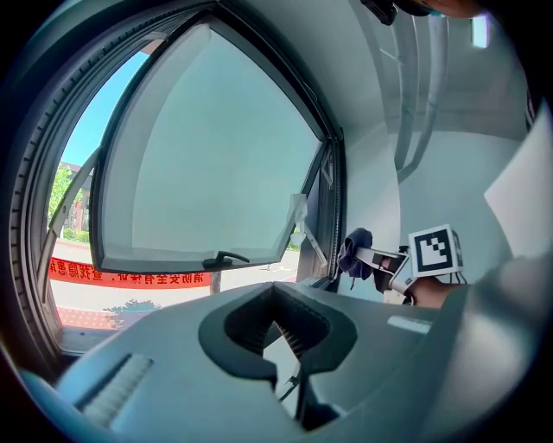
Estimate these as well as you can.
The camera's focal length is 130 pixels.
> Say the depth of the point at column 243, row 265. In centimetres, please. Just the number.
57.3
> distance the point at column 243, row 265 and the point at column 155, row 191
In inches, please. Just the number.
17.6
